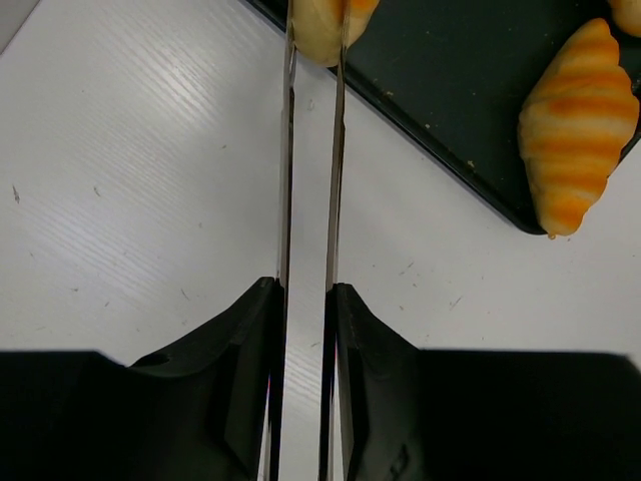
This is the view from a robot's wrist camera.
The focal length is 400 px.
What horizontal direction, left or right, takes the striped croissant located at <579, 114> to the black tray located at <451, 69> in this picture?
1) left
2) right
1) left
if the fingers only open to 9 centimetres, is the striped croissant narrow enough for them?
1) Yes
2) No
1) Yes
